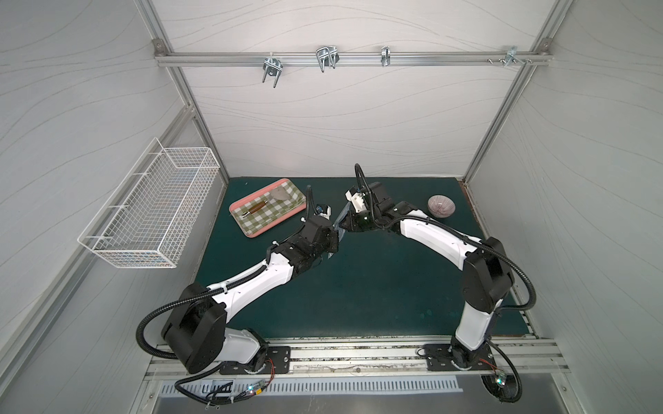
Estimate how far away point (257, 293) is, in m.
0.510
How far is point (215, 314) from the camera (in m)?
0.417
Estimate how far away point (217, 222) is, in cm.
107.6
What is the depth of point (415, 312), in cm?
83.9
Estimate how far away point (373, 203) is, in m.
0.703
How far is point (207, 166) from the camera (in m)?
0.750
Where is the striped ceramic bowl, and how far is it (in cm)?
(440, 206), 111.6 cm
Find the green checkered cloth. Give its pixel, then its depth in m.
(274, 204), 1.132 m
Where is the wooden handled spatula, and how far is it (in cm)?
(279, 192), 115.7 cm
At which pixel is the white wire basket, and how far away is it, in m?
(170, 187), 0.770 m
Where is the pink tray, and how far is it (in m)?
(255, 213), 1.093 m
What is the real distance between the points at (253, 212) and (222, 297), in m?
0.668
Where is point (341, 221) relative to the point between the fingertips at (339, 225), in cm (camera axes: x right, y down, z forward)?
0.6, -1.5, -2.2
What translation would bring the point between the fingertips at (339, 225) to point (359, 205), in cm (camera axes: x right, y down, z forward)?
6.5, -7.0, -4.9
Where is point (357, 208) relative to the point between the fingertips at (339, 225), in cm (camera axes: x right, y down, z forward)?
5.7, -5.8, -7.4
